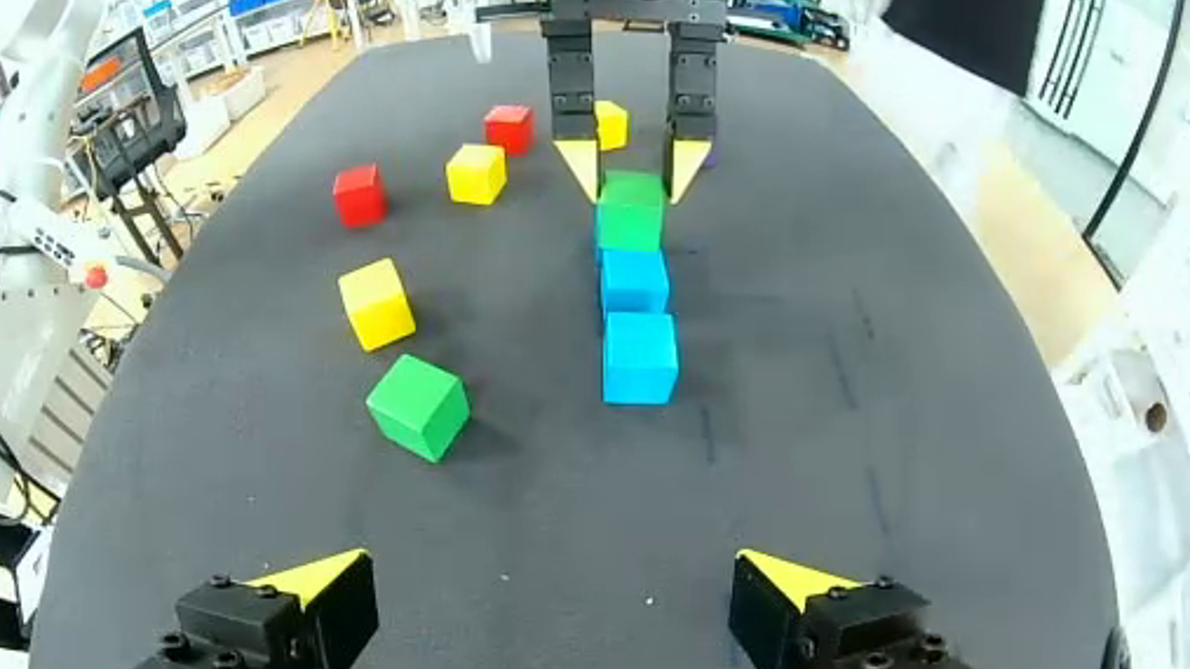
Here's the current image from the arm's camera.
Q: If the photo is revealed on screen with a downward wipe, which of the blue cube at (637, 341) or the red cube at (360, 188) shows up first?
[1] the red cube
[2] the blue cube
A: [1] the red cube
Q: Which sideways nudge to the blue cube at (637, 341) is the risky one with the red cube at (360, 188) nearby, right or left from the camera's view?
[1] left
[2] right
A: [1] left
